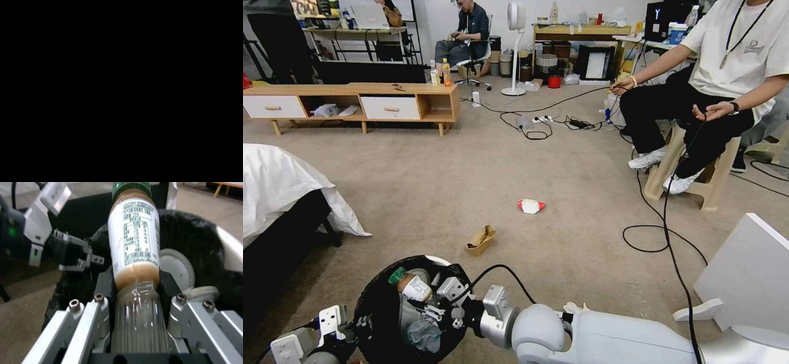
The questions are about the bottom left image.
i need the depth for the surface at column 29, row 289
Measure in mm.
691 mm.
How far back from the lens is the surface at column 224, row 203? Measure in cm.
145 cm.
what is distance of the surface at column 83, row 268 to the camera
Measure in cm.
19 cm.
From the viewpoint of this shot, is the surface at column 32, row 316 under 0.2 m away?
No.
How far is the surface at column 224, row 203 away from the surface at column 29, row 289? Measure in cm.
201 cm.
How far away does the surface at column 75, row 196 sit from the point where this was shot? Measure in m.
0.57 m.
